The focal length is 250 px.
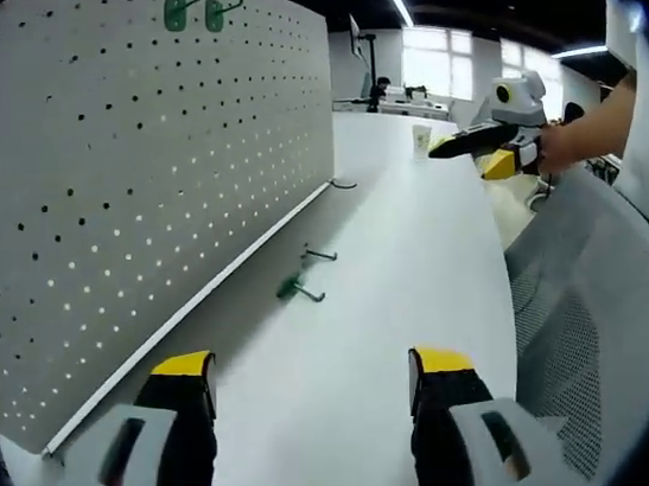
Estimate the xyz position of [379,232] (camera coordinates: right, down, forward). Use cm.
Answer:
(8.3, -1.5, 37.7)

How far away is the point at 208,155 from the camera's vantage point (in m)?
0.234

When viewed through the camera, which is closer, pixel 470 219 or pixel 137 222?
pixel 137 222

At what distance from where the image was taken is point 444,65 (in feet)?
12.972

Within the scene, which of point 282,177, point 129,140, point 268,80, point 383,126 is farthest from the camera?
point 383,126

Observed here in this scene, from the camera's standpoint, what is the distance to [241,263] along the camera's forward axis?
32.5 centimetres

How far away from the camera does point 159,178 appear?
0.615 ft

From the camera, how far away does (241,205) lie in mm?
304

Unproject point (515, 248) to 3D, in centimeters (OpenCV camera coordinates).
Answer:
(29.3, 1.0, 30.2)

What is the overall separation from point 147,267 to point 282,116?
0.274m

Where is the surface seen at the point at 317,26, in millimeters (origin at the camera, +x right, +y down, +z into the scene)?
(-6, -398, 335)

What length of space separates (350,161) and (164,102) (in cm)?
56.4

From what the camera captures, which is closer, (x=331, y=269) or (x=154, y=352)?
(x=154, y=352)

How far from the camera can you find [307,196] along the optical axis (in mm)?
463

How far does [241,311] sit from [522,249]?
1.297 feet

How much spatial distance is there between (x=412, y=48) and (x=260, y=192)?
5.839m

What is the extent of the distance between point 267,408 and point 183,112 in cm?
27.9

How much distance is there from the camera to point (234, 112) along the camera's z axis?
0.247 meters

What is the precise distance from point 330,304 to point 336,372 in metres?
0.083

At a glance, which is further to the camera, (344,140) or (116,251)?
(344,140)

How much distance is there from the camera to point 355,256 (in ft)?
1.088

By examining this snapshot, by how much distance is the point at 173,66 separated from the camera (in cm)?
15.7

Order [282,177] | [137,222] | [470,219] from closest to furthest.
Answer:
[137,222]
[282,177]
[470,219]
